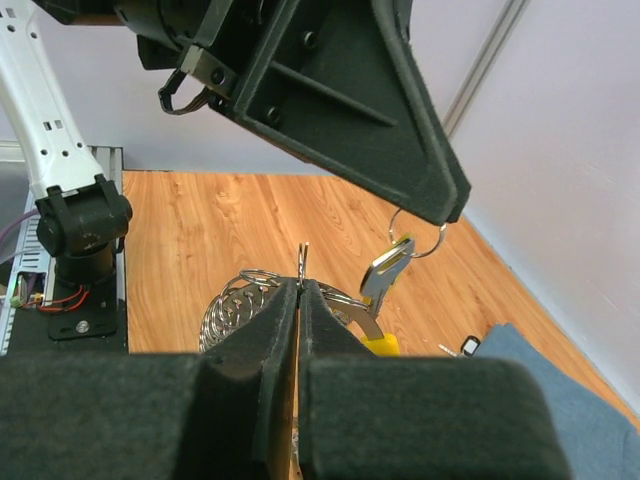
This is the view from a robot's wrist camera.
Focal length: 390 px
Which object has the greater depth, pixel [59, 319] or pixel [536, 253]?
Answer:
pixel [536, 253]
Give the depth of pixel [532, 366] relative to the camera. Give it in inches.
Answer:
23.5
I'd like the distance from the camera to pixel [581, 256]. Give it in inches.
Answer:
27.3
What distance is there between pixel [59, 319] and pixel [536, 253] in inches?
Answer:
31.9
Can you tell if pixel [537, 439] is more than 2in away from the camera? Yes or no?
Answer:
No
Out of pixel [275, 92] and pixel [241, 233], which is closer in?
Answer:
pixel [275, 92]
